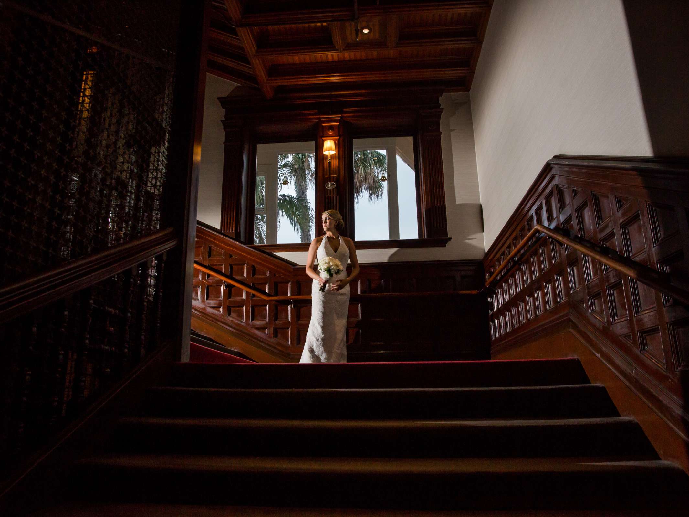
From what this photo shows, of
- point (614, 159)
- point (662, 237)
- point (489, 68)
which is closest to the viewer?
point (662, 237)

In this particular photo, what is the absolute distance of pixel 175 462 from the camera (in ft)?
6.61

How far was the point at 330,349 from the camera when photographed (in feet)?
15.5

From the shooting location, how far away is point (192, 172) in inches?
129

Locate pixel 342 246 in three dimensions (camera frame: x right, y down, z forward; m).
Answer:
(-0.02, -0.12, 5.00)

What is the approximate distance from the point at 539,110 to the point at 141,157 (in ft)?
10.1

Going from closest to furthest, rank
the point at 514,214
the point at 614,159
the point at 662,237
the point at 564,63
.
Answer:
the point at 662,237, the point at 614,159, the point at 564,63, the point at 514,214

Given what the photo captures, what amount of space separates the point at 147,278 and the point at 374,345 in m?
3.95

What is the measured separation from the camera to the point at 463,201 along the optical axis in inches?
273

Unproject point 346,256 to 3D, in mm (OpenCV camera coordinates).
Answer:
(15, -17, 5016)

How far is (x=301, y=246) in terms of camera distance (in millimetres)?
6950

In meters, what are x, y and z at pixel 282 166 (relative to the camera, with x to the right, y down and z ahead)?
(-2.18, -3.24, 18.07)

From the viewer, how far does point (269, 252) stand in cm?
690

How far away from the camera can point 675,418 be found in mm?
2026

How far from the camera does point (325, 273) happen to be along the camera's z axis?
4.72 meters

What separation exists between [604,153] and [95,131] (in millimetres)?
2761

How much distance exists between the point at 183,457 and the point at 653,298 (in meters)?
2.19

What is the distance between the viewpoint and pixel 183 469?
1.94 m

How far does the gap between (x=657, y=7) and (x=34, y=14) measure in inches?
112

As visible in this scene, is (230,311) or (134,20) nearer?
(134,20)

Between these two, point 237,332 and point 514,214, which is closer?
point 514,214

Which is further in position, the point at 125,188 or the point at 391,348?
the point at 391,348

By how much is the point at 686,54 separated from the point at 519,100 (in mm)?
2636
